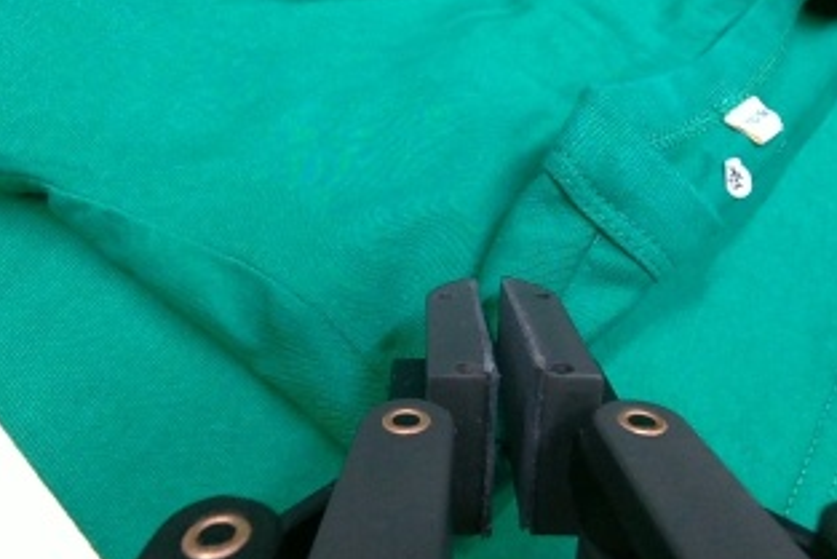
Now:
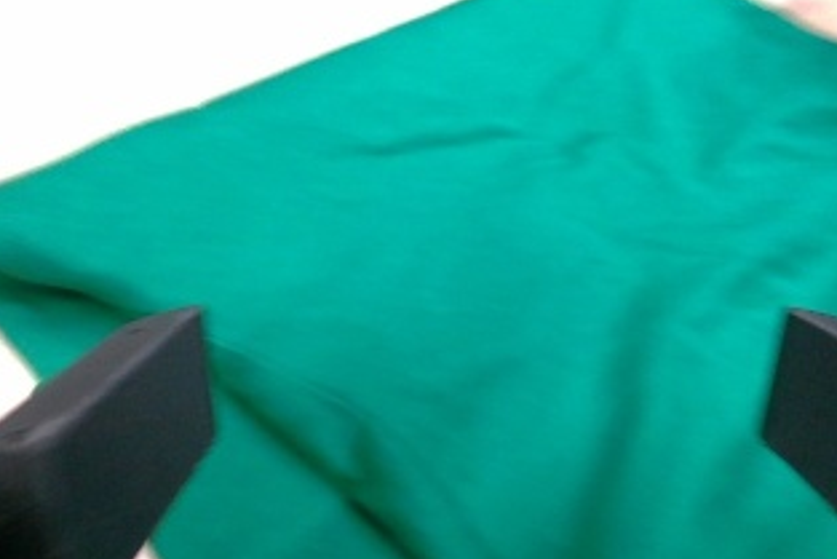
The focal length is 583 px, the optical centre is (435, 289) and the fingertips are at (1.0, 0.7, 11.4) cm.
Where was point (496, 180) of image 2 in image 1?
[426, 31]
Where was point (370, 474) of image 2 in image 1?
[273, 340]
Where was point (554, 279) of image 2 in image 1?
[493, 131]
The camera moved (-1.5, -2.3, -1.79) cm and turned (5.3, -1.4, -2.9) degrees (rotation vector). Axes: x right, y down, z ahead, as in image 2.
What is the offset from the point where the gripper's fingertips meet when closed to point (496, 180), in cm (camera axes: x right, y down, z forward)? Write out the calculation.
Same point in image 1: (426, 31)
Lens distortion: small
With the camera's turn undone = (426, 31) rotated by (-5.3, 1.4, 2.9) degrees = (452, 93)
Parallax in y = 93 − 180 = -87 px
Pixels from centre = 93 − 289 = -196 px
Depth = (focal length × move down − pixels from centre × move ahead) ÷ parallax = (583 × (-2.3) − (-196) × (-1.79)) ÷ (-87) = (-1340.9 − 350.84) ÷ (-87) = -1691.74 ÷ (-87) = 19.4 cm
Right of the camera = (x − centre x) × depth ÷ focal length = (496 − 435) × 19.4 ÷ 583 = 2.0 cm
Down from the camera = (y − centre y) × depth ÷ focal length = (180 − 289) × 19.4 ÷ 583 = -3.6 cm
From the fingertips = (right, down, depth) − fingertips = (2.0, -3.6, 19.4) − (1.0, 0.7, 11.4) = (1.0, -4.3, 8.0) cm
Is that point where the fingertips would close? no
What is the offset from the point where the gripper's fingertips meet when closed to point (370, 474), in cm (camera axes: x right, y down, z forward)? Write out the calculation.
Same point in image 1: (273, 340)
Lens distortion: small
With the camera's turn undone = (273, 340) rotated by (-5.3, 1.4, 2.9) degrees = (283, 386)
Parallax in y = 386 − 474 = -88 px
Pixels from centre = 386 − 289 = 97 px
Depth = (focal length × move down − pixels from centre × move ahead) ÷ parallax = (583 × (-2.3) − 97 × (-1.79)) ÷ (-88) = (-1340.9 − (-173.63)) ÷ (-88) = -1167.27 ÷ (-88) = 13.3 cm
Right of the camera = (x − centre x) × depth ÷ focal length = (370 − 435) × 13.3 ÷ 583 = -1.5 cm
Down from the camera = (y − centre y) × depth ÷ focal length = (474 − 289) × 13.3 ÷ 583 = 4.2 cm
From the fingertips = (right, down, depth) − fingertips = (-1.5, 4.2, 13.3) − (1.0, 0.7, 11.4) = (-2.5, 3.5, 1.9) cm
Is that point where the fingertips would close? no
